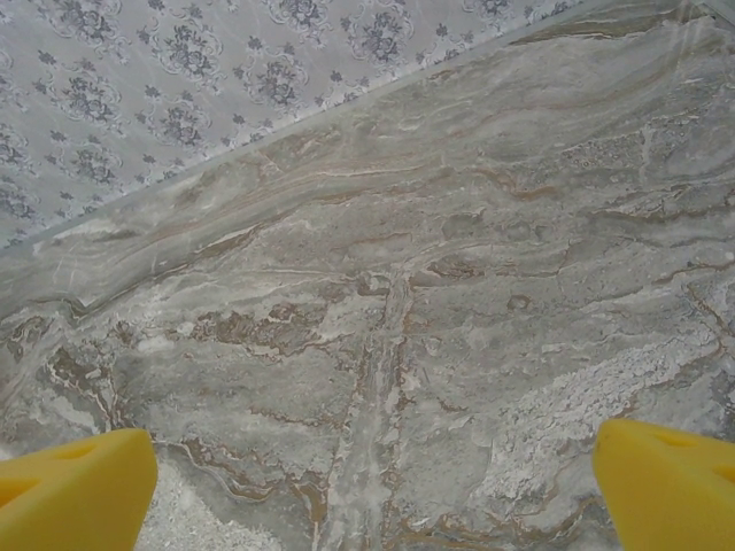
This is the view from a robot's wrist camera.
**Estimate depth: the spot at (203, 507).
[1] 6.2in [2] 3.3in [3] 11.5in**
[3]

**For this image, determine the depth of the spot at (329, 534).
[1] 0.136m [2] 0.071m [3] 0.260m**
[3]

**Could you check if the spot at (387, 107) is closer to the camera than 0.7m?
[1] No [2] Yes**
[2]

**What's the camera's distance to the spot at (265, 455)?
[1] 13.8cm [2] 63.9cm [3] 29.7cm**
[3]

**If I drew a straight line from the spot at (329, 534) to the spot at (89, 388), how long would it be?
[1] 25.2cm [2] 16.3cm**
[1]

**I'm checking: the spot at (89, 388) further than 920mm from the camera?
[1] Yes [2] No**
[2]

